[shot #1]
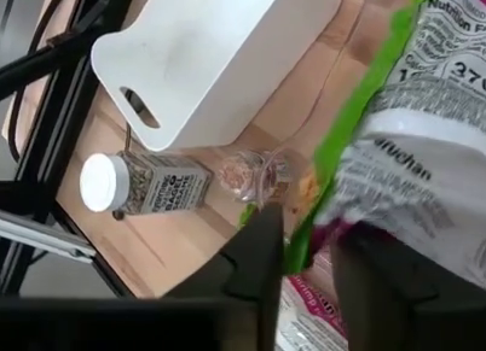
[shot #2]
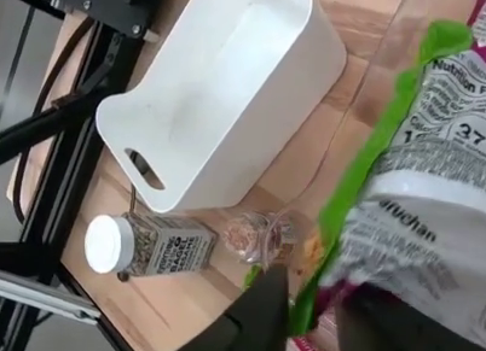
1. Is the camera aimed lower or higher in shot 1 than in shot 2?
Lower
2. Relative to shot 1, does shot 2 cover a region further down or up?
Up
